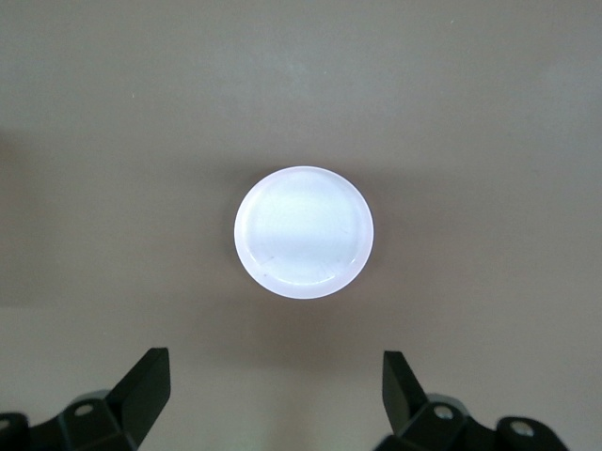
Find the depth of pixel [390, 68].
A: 30 centimetres
B: 65 centimetres
C: 95 centimetres
D: 45 centimetres
D
which one closer to camera, pixel [581, 387] or pixel [385, 124]?
A: pixel [385, 124]
B: pixel [581, 387]
A
Estimate the true distance between pixel [385, 124] and pixel [457, 265].
A: 41 centimetres
B: 22 centimetres
B
how far away is pixel [264, 189] from the camera in this shot
A: 100 centimetres
B: 48 centimetres
B
Distance of pixel [166, 158] from the lens?
A: 48 centimetres
B: 24 centimetres
A
For this image, determine the depth of pixel [173, 212].
A: 74 centimetres
B: 50 centimetres
B
What's the distance from my viewpoint to pixel [457, 265]?
A: 117 centimetres
B: 52 centimetres
C: 176 centimetres
D: 78 centimetres
B
How far are pixel [390, 68] and pixel [166, 158] from each other?
A: 31 centimetres
B: 17 centimetres
A
